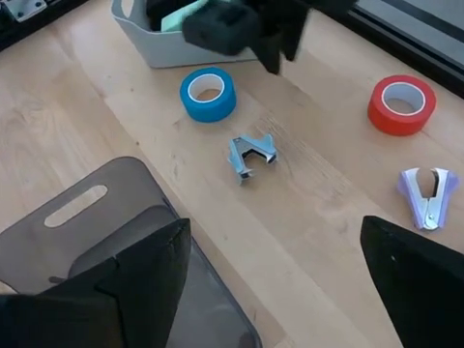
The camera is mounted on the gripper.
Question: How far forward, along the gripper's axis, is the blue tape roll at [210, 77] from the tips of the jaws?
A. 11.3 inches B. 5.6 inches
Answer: A.

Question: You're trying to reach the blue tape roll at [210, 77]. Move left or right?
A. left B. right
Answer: A.

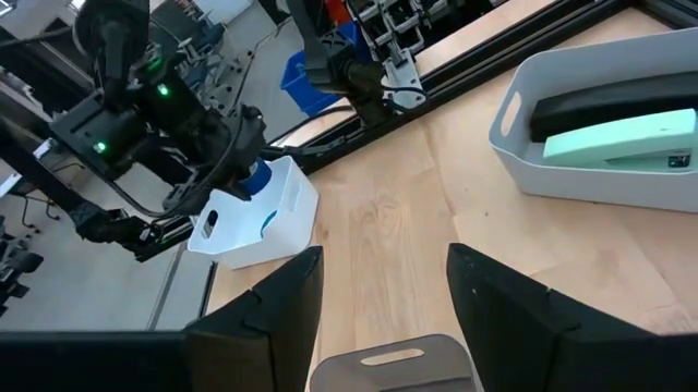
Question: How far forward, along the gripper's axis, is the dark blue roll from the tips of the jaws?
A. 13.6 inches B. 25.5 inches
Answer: A.

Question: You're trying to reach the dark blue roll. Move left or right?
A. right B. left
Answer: B.

